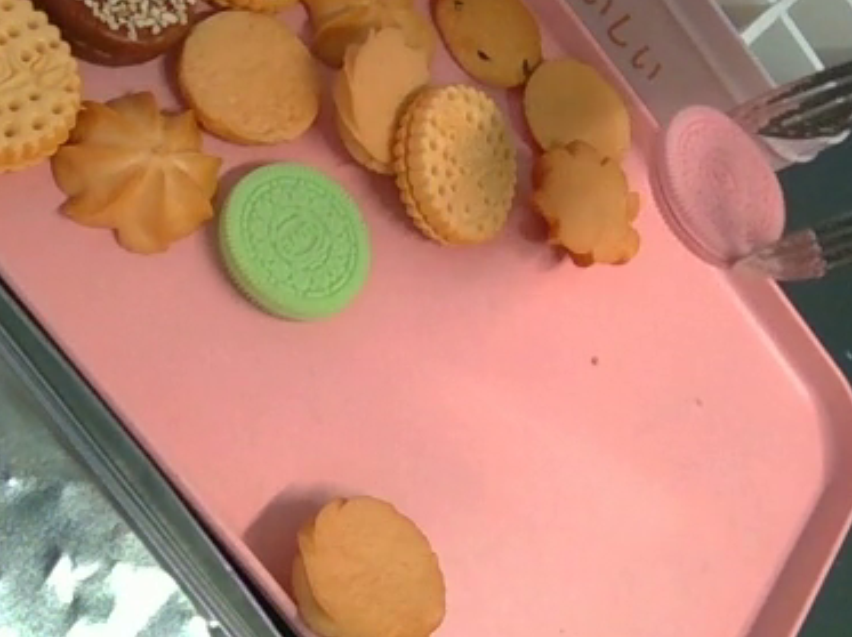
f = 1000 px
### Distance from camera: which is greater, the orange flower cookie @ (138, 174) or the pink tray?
the pink tray

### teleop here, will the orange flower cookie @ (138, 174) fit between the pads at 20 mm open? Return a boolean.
false

